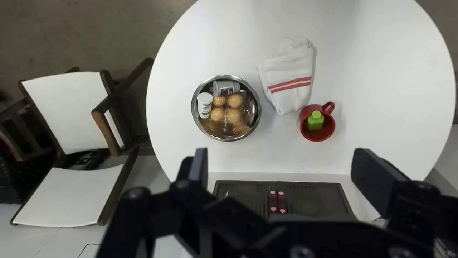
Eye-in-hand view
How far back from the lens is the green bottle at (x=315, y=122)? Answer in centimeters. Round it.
73 cm or so.

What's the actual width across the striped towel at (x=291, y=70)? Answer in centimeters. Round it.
15 cm

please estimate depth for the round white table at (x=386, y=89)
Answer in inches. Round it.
Maybe 29 in.

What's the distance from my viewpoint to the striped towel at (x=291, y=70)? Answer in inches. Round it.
Somewhere near 29 in.

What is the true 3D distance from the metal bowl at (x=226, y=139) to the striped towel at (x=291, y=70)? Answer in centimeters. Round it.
Looks like 27 cm.

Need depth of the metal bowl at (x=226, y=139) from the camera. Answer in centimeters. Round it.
78 cm or so.

